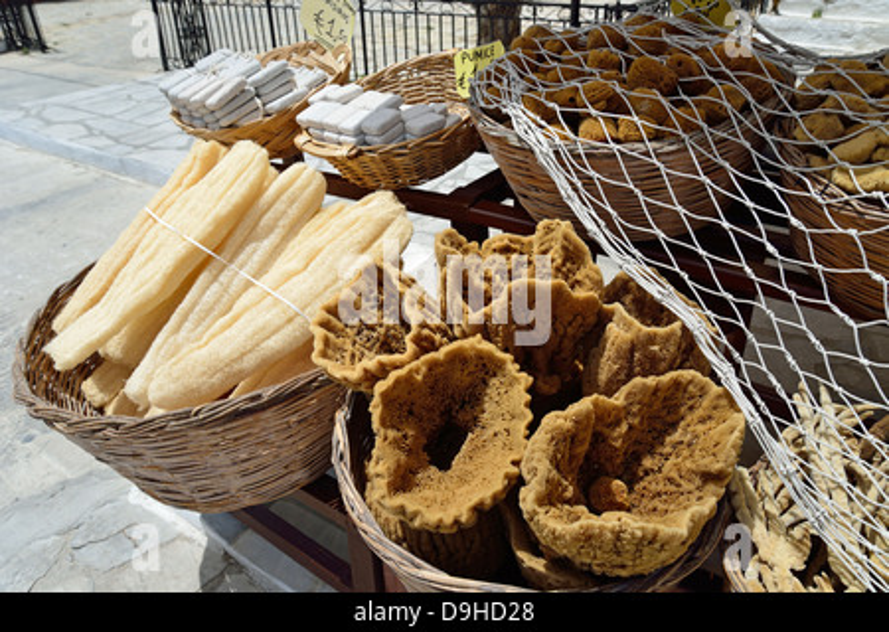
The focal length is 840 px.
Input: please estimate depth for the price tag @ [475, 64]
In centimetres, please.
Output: 127.7 centimetres.
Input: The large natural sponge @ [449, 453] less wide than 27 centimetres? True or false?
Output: True.
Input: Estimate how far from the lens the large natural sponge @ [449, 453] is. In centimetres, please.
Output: 85.2 centimetres.
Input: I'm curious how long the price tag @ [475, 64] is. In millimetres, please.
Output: 100 millimetres.
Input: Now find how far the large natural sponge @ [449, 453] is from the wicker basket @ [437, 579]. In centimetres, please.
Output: 12.5 centimetres.
